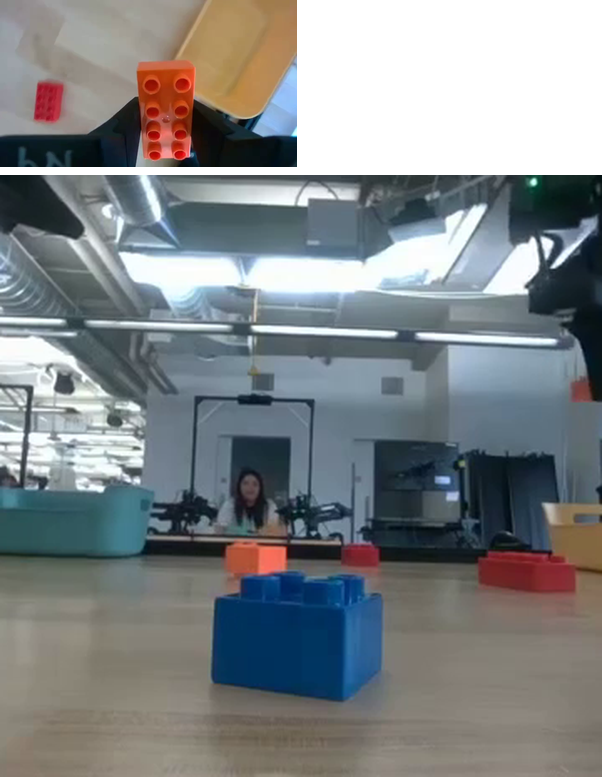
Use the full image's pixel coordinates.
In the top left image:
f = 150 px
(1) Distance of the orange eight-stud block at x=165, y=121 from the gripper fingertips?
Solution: approximately 2.0 cm
